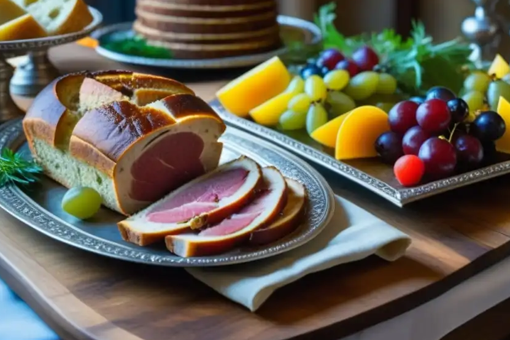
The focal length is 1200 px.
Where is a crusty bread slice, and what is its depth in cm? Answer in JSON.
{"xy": [196, 202], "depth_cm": 117.5}
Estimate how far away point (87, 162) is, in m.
1.246
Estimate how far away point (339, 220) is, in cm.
119.1
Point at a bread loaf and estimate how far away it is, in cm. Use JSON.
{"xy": [123, 135], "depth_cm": 121.3}
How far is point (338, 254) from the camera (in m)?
1.112
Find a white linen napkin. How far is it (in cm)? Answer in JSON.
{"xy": [309, 257], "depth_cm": 111.2}
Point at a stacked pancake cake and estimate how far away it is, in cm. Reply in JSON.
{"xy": [208, 15], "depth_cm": 180.2}
